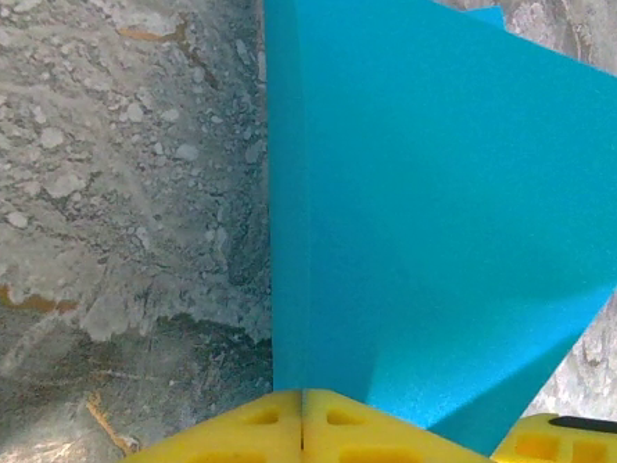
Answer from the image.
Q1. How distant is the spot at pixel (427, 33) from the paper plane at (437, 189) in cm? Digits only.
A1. 3.3

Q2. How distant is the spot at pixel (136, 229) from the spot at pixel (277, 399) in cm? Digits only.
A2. 3.9

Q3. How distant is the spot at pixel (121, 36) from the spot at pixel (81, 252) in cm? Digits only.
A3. 3.6

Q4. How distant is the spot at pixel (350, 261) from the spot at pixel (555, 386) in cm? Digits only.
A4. 20.2

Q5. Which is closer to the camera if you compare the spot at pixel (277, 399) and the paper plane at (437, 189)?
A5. spot at pixel (277, 399)

